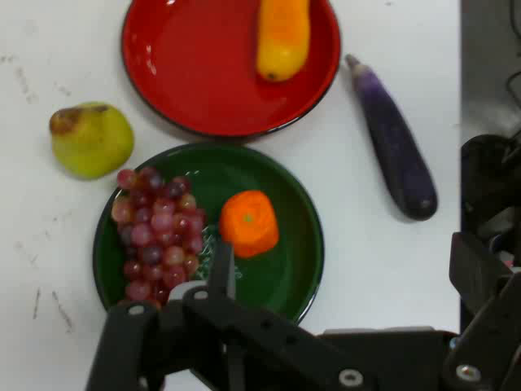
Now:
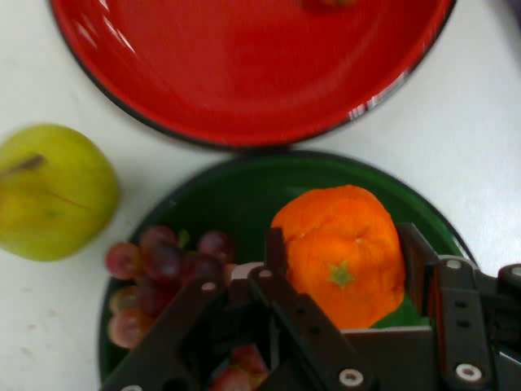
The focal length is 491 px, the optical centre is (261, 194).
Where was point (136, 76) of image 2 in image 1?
[157, 92]
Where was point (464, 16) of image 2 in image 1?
[336, 101]
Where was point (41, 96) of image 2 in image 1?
[98, 93]
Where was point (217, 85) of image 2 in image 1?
[201, 106]
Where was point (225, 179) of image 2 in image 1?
[195, 151]
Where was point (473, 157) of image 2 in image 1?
[329, 171]
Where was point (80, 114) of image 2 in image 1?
[118, 107]
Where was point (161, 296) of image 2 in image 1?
[147, 197]
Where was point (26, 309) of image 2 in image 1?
[54, 208]
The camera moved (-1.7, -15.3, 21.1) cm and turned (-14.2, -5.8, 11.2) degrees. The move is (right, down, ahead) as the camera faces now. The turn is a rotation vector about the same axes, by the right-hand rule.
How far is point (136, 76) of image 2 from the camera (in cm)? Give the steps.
Match in image 1: (157, 92)
Lens distortion: small
With the camera's turn undone = (157, 92) rotated by (14.2, 5.8, -11.2) degrees = (170, -21)
Shift in y = -21 - 76 = -97 px
Pixels from centre = -21 - 194 = -215 px
Depth = (focal length × move down - pixels from centre × move ahead) / shift = (491 × (-15.3) - (-215) × 21.1) / (-97) = (-7512.3 - (-4536.5)) / (-97) = -2975.8 / (-97) = 30.7 cm
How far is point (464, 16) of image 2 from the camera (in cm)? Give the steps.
Match in image 1: (336, 101)
Lens distortion: small
With the camera's turn undone = (336, 101) rotated by (14.2, 5.8, -11.2) degrees = (362, -57)
Shift in x = 362 - 464 = -102 px
Pixels from centre = 362 - 261 = 101 px
Depth = (focal length × move right - pixels from centre × move ahead) / shift = (491 × (-1.7) - 101 × 21.1) / (-102) = (-834.7 - 2131.1) / (-102) = -2965.8 / (-102) = 29.1 cm
